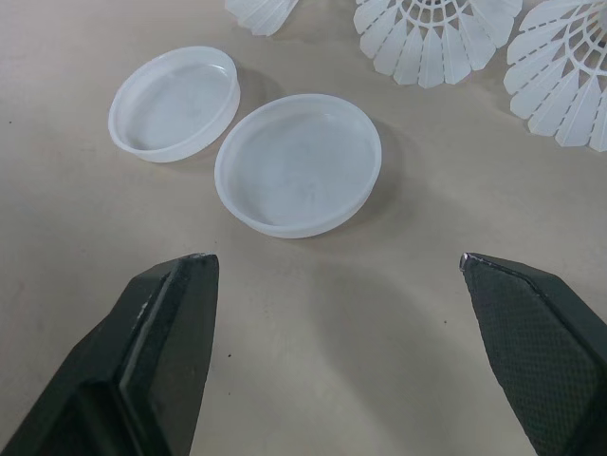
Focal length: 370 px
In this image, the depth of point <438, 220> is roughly 13.0 centimetres.
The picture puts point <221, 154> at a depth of 15.7 centimetres.
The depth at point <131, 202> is 16.6 centimetres.
